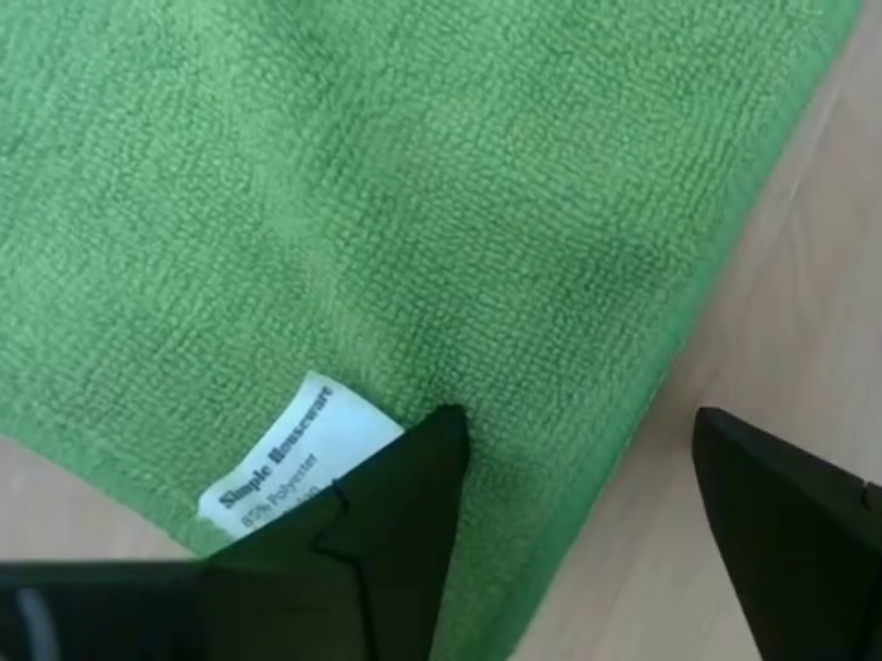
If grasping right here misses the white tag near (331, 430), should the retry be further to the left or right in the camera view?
left
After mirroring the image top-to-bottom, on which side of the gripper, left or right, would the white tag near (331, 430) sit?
left
